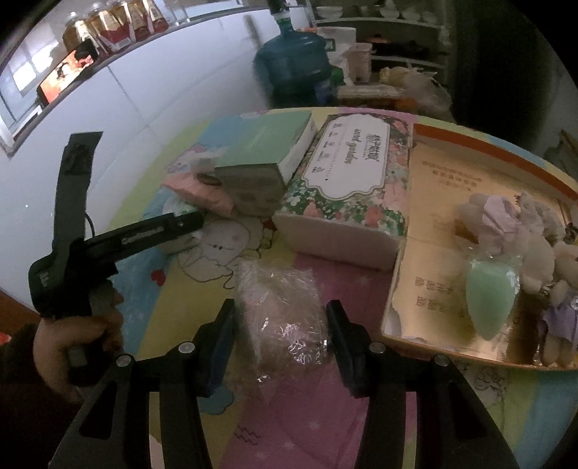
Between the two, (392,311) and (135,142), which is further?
(135,142)

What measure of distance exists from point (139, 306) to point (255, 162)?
7.82 inches

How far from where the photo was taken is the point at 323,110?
0.308m

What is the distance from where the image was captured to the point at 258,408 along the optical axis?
0.129 metres

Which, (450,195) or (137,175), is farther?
(137,175)

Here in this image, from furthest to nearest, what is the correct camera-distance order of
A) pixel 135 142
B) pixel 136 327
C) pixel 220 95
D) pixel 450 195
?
pixel 220 95 > pixel 135 142 > pixel 136 327 > pixel 450 195

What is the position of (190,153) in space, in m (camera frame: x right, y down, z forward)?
(-0.170, -0.169, 0.350)

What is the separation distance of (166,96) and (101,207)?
299 millimetres

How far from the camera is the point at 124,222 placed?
30.9cm

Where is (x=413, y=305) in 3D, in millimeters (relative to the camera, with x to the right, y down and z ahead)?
(90, 41, 134)

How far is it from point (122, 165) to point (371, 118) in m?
0.446

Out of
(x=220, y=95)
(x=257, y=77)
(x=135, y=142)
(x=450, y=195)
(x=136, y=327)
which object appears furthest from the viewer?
(x=257, y=77)

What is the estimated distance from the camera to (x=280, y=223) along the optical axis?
0.152 meters

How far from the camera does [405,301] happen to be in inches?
5.39

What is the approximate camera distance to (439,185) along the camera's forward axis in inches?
6.95

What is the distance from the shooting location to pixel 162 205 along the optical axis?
0.288 meters

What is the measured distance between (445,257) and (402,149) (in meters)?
0.091

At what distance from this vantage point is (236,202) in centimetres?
20.8

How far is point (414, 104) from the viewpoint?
23.86 inches

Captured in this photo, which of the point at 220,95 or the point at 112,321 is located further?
the point at 220,95

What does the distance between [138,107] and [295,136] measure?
16.54 inches

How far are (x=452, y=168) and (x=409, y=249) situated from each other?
0.125 meters

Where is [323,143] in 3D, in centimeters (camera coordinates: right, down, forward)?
(3.1, -8.4, 16.4)
